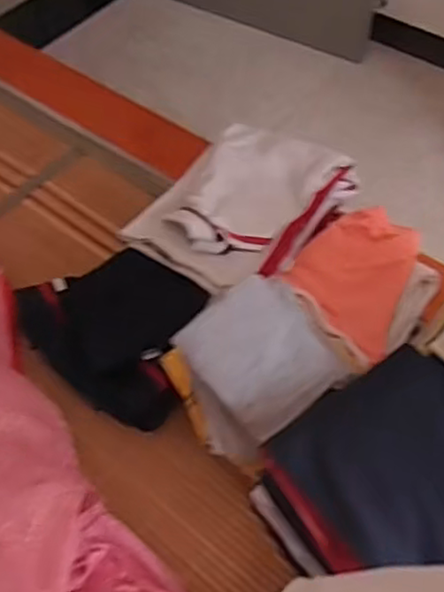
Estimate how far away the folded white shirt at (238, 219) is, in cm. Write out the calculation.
Edges: (183, 275), (319, 144)
Real size ≈ 26.2 cm
Size in the image = √((319 - 183)² + (275 - 144)²) = 189 px
Focal length ≈ 670 px
Depth = focal length × real size / size in the image = 670 × 26.2 / 189 = 92.9 cm
